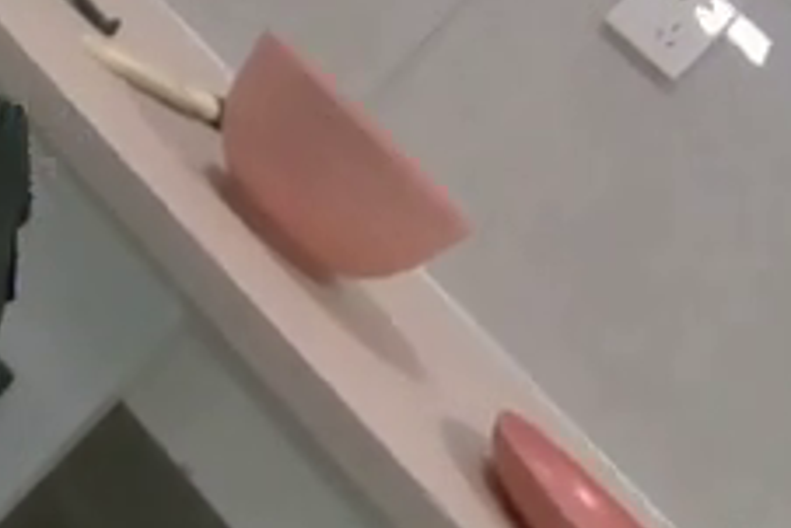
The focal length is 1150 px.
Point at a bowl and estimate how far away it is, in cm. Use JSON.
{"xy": [334, 194], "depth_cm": 52.5}
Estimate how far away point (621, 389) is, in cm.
96.1
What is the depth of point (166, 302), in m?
0.44
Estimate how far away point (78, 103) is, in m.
0.46
